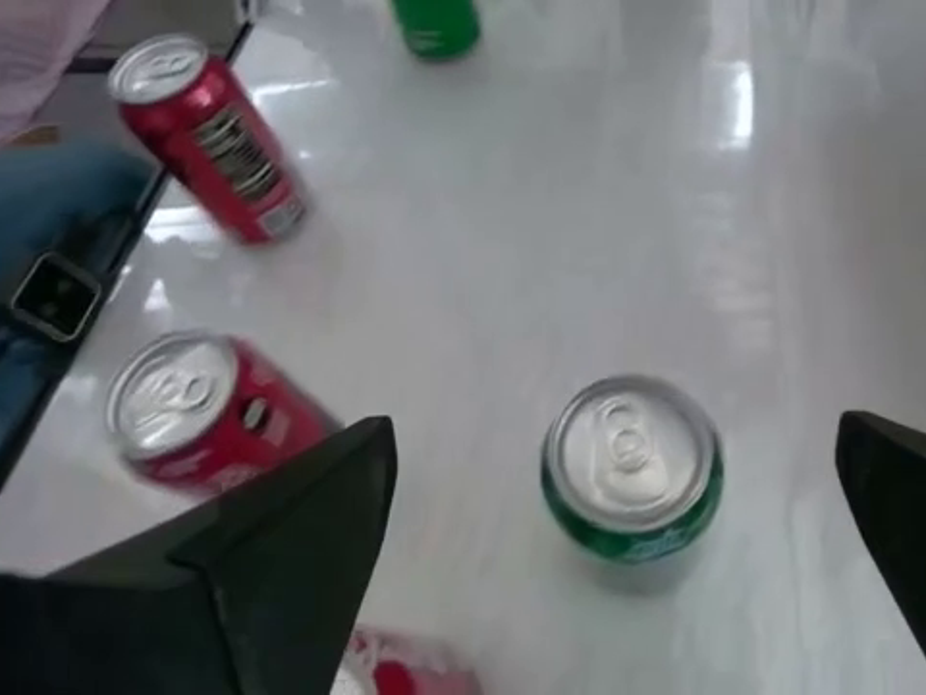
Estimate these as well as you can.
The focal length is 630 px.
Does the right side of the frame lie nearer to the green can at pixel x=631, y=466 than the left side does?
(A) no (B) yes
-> (B) yes
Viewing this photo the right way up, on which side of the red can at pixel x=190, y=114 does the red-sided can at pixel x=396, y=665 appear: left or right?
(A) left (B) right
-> (B) right
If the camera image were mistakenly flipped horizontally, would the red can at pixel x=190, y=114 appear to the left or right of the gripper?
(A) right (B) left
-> (A) right
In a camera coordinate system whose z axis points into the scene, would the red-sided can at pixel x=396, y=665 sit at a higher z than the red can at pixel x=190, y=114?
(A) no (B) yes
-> (A) no
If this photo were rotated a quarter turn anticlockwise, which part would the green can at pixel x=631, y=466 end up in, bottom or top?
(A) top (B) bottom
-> (A) top
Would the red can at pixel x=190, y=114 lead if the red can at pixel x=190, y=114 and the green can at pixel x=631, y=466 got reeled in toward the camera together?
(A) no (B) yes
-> (A) no
